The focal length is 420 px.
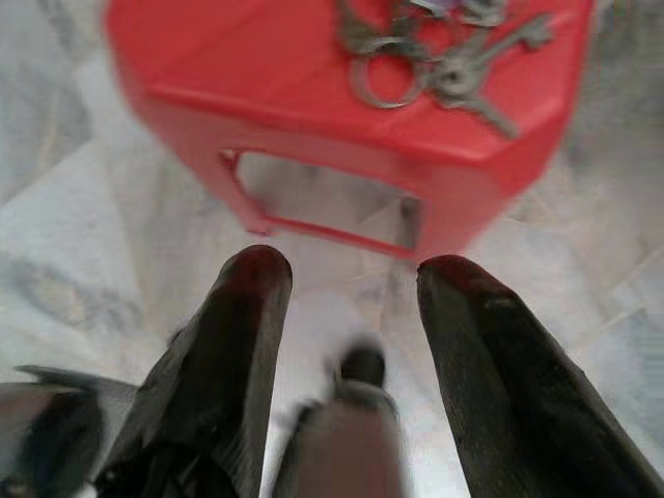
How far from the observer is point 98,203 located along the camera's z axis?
27.39 inches

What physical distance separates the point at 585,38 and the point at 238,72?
17.5 cm

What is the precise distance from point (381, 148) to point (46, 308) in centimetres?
70.7

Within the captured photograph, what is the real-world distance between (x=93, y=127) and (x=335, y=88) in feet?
2.148

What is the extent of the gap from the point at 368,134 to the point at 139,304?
23.11 inches

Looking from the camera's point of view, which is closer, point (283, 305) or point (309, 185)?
point (283, 305)

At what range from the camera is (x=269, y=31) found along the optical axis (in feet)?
0.721

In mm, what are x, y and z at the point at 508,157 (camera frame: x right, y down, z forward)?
(92, -45, 211)

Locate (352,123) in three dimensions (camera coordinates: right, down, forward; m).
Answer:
(0.012, -0.061, 0.210)

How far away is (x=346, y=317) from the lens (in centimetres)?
64.0

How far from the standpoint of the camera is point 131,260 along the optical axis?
2.235ft

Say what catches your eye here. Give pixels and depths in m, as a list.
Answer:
- keys (431, 53): 0.199 m

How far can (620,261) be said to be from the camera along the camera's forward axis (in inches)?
24.13

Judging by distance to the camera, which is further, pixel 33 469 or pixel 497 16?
pixel 33 469

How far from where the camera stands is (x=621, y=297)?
61.0cm

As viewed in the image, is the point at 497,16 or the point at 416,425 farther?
the point at 416,425

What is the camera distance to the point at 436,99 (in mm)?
204

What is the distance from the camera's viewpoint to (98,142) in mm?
706
